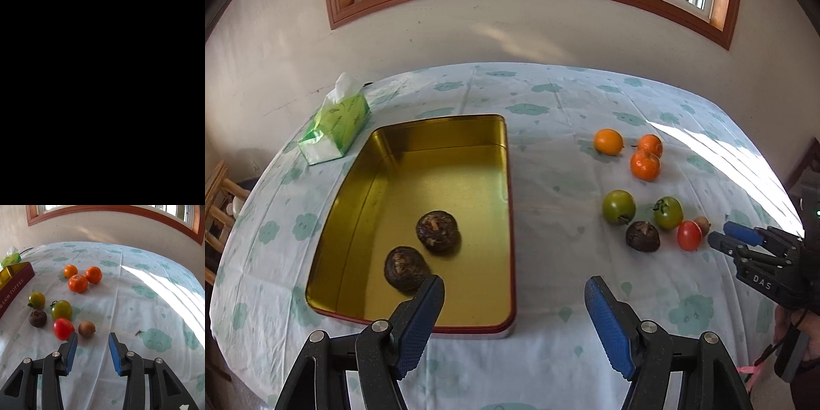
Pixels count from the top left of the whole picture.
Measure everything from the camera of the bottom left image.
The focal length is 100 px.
[INFO] true width of the small brown fruit at <86, 328> (millimetres): 24
[INFO] farther item, the red tomato at <63, 328> vs the dark brown fruit at <38, 318>: dark brown fruit
